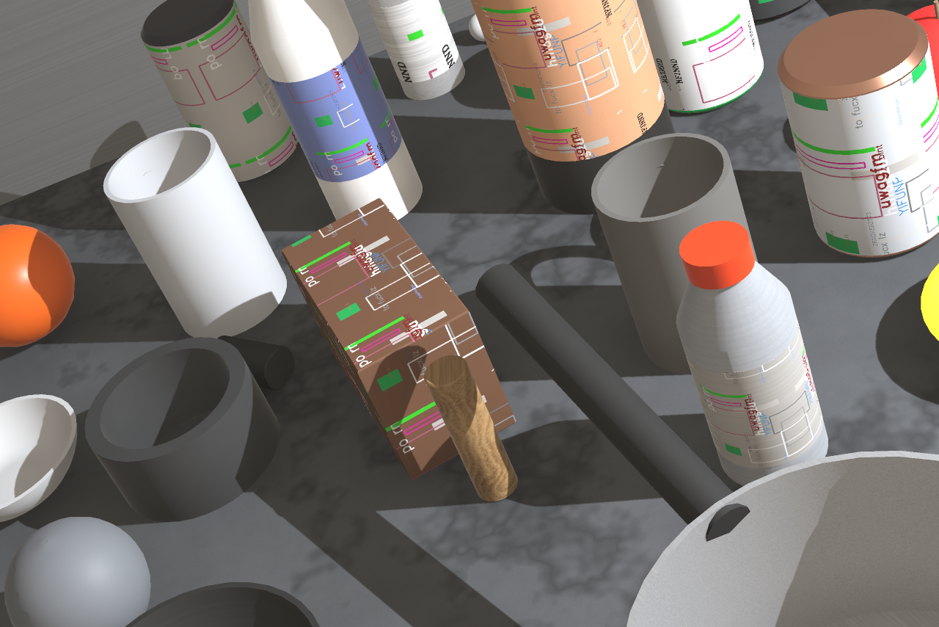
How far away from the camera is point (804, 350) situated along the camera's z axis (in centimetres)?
71.2

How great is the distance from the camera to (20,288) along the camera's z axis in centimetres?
98.7

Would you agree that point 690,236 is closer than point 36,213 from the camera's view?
Yes

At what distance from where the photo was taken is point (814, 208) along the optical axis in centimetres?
83.8

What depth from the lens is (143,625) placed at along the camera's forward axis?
75.6cm

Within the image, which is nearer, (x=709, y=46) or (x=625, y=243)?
(x=625, y=243)

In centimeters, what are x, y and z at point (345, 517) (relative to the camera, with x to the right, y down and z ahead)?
(-6.3, 10.5, 81.6)

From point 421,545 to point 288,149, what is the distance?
1.305 feet

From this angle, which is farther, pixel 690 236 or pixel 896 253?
pixel 896 253

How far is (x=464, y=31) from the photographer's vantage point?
1159mm

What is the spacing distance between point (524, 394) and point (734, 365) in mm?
177

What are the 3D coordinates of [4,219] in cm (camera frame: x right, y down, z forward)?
(-34.1, -6.9, 117.1)

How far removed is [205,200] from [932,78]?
0.405 meters

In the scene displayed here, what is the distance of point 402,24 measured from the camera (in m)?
1.066

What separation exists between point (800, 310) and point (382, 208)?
23.1 centimetres

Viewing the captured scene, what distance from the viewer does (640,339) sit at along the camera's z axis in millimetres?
832

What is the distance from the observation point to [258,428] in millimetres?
859
